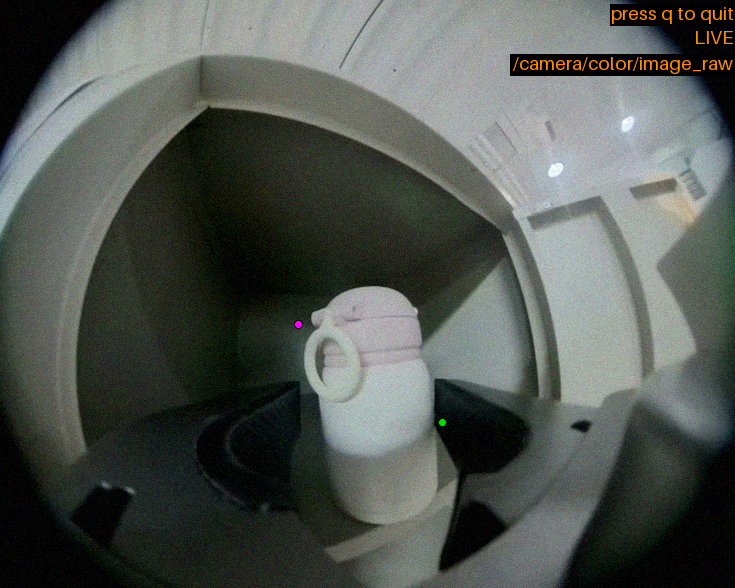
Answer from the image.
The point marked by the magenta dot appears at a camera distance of 0.370 m.
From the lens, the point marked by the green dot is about 0.056 m away.
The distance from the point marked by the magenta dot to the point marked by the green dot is 0.366 m.
